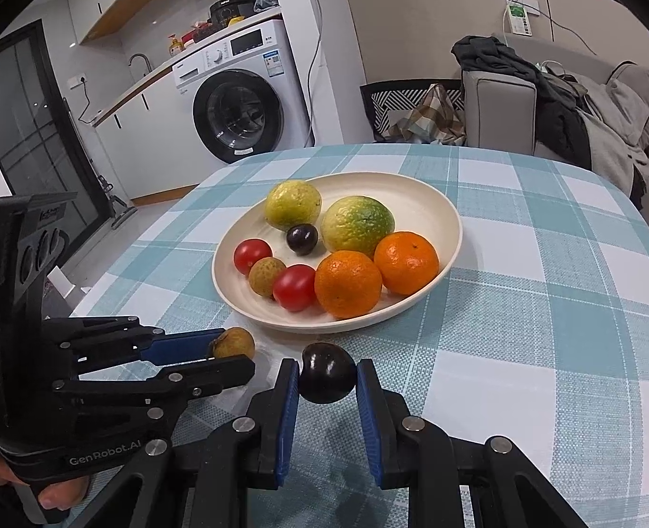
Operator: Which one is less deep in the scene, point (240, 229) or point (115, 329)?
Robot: Point (115, 329)
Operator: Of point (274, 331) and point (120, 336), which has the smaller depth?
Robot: Point (120, 336)
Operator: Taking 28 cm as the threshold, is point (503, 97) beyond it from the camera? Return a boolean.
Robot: True
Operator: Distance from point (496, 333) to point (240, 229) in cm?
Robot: 22.9 cm
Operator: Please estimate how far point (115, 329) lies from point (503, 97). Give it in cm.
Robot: 92.6 cm
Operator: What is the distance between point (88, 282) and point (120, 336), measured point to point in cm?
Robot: 181.6 cm
